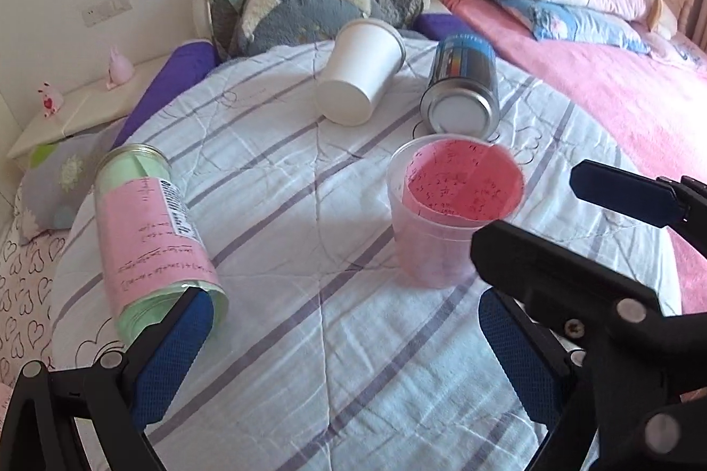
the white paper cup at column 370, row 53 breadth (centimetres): 5.8
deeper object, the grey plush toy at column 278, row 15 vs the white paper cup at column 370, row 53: grey plush toy
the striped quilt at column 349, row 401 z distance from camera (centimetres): 14.5
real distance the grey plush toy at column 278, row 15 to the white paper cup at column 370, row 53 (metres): 0.666
